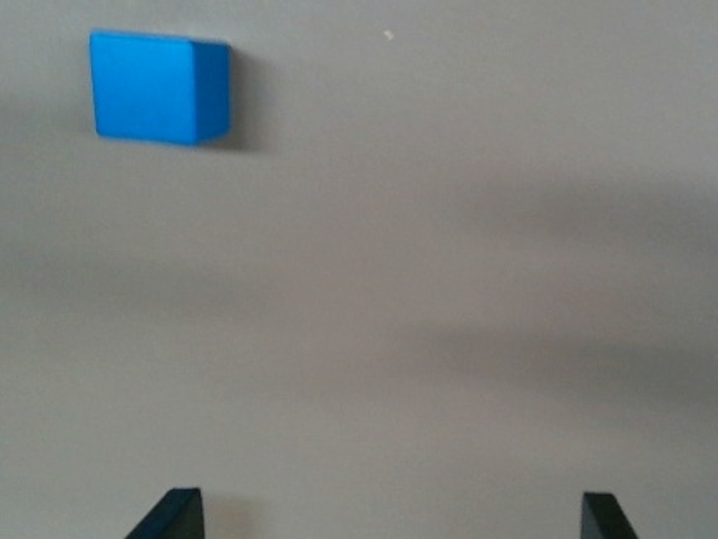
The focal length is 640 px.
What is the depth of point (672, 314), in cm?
38.6
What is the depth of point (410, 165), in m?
0.360
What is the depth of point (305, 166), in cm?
36.1
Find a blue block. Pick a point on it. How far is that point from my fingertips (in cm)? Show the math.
Where the fingertips would meet: pixel (399, 508), depth: about 16.4 cm
Blue block: pixel (160, 88), depth: about 29.8 cm
Ahead = object depth - fingertip depth = 29.8 - 16.4 = 13.4 cm
Right of the fingertips: about -12.1 cm
Down from the fingertips: about -14.7 cm
Total distance = sqrt(ahead^2 + right^2 + down^2) = sqrt(13.4^2 + (-12.1)^2 + (-14.7)^2) = 23.3 cm
